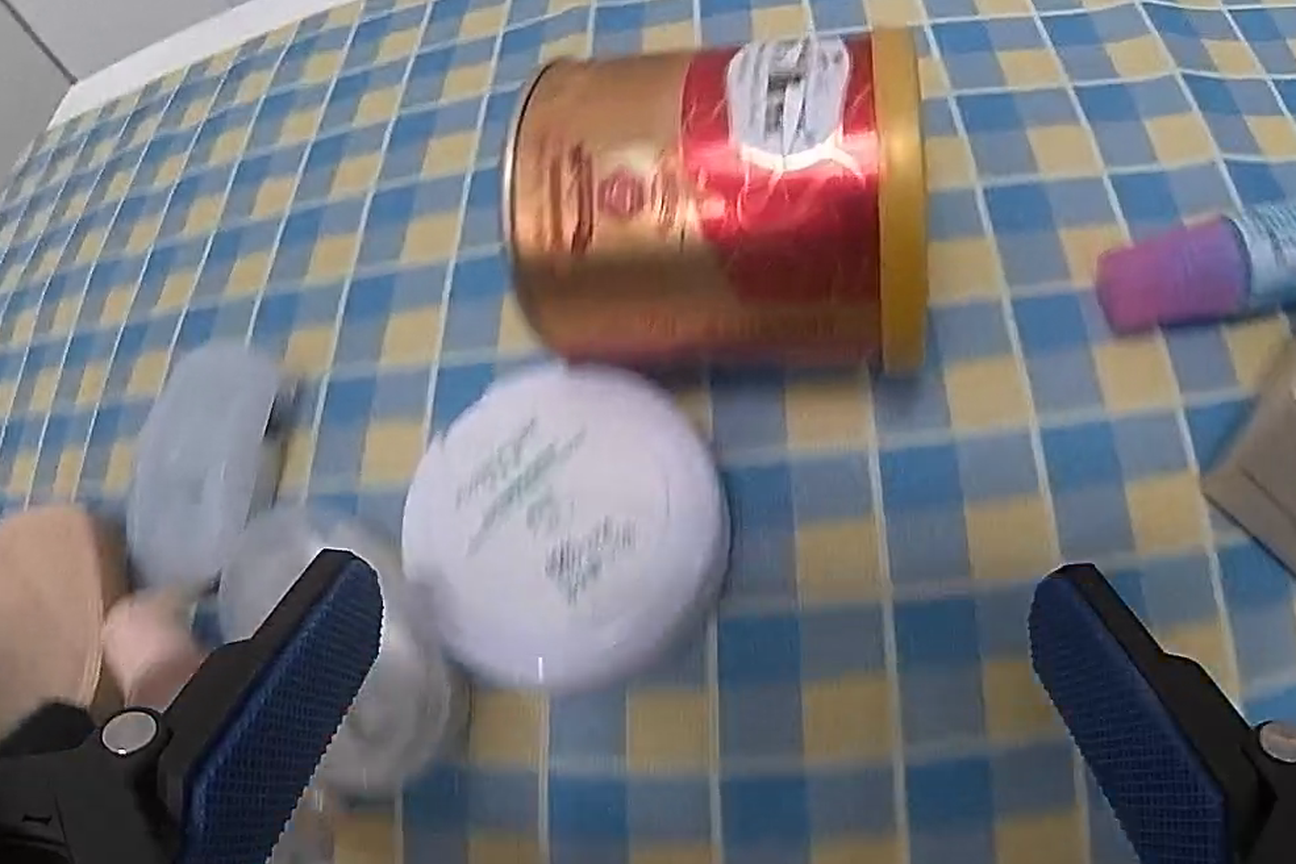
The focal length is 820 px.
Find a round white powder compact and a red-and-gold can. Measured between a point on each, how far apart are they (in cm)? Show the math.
Round white powder compact: at (566, 529), depth: about 12.8 cm
Red-and-gold can: at (728, 203), depth: about 11.1 cm
Gap across the image: about 5.5 cm
Depth gap = 12.8 - 11.1 = 1.7 cm
Total distance = sqrt(gap across the image^2 + depth gap^2) = sqrt(5.5^2 + 1.7^2) = 5.8 cm
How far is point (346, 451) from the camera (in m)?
0.16
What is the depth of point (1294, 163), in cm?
15.0
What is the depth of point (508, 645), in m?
0.12
